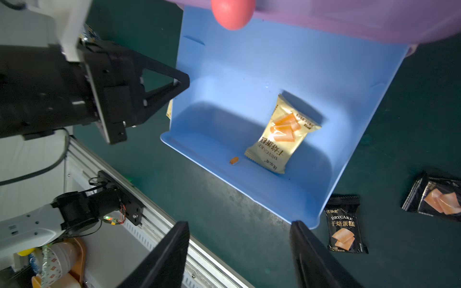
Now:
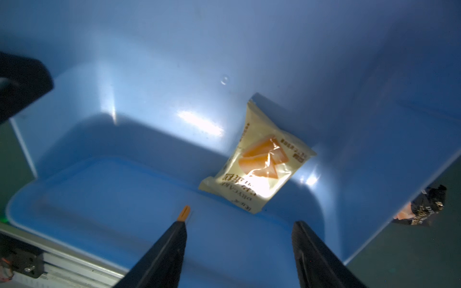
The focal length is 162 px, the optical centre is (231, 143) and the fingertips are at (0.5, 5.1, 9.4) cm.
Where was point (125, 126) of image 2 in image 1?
[211, 110]
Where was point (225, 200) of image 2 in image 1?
[260, 162]
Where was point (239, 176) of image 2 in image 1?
[270, 140]
